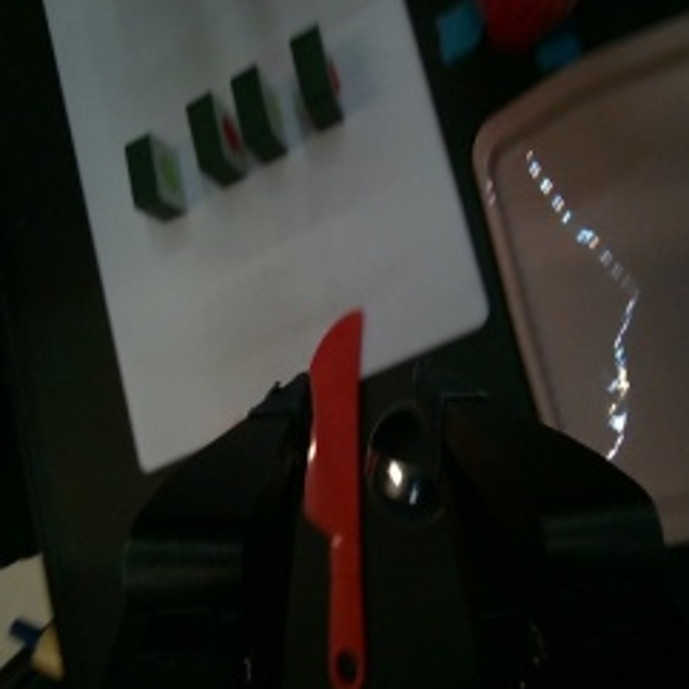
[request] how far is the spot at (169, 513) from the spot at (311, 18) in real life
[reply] 310 millimetres
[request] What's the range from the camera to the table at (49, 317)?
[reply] 361 millimetres
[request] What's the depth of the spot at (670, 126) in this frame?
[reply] 265 millimetres
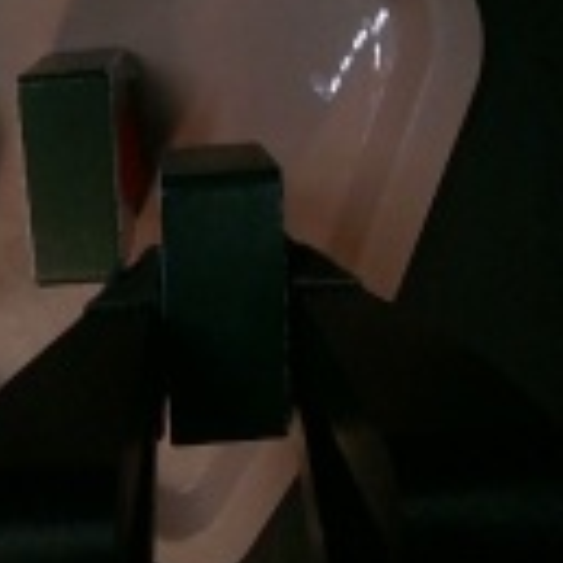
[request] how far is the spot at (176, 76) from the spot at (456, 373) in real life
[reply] 109 millimetres
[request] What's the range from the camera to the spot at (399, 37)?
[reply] 178 millimetres
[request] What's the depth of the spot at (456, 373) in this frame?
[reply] 93 millimetres
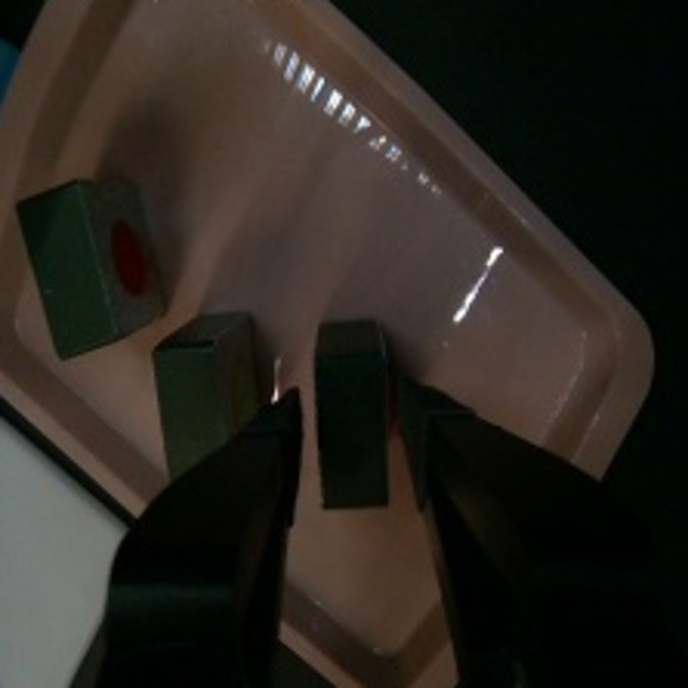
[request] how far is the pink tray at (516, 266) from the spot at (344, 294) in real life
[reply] 60 millimetres
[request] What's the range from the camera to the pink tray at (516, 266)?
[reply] 168 millimetres
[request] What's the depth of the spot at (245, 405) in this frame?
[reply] 160 millimetres
